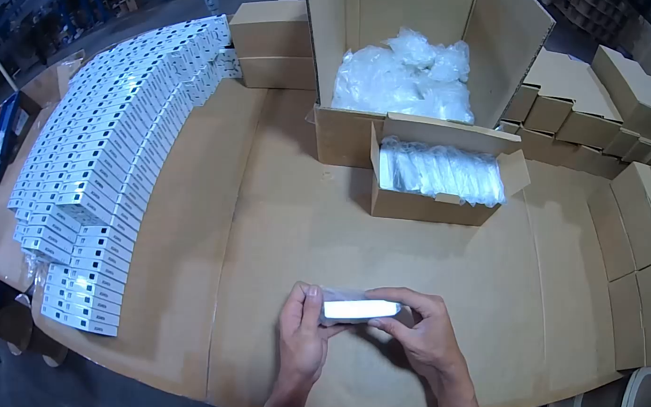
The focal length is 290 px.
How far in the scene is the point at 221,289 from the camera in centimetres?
45.5

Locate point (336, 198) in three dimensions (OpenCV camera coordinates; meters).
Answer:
(0.019, -0.008, 0.523)

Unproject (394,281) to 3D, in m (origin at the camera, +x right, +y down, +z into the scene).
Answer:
(0.113, 0.126, 0.450)

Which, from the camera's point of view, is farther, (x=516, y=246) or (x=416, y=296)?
(x=516, y=246)

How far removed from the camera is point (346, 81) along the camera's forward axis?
512 mm

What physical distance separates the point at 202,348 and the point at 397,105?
22.33 inches

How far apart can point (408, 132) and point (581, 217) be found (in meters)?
0.508

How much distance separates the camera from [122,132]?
0.438 m

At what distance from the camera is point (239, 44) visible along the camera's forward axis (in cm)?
54.7

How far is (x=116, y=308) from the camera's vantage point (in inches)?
16.39

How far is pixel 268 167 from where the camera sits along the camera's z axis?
1.847 feet

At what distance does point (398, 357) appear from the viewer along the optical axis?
0.402m

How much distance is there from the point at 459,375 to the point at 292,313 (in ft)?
0.752

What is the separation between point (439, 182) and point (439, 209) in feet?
0.262

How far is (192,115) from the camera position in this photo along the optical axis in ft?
2.121

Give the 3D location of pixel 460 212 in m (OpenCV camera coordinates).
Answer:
(0.245, 0.014, 0.487)

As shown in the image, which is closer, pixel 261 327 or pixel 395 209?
pixel 261 327

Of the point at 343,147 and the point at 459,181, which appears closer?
the point at 459,181

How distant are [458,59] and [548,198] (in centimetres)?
36.9

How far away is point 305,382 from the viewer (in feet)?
0.969

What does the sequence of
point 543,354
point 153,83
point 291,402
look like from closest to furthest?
point 291,402
point 543,354
point 153,83

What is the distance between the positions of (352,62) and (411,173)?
0.262 meters

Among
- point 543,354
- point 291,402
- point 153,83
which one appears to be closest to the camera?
point 291,402
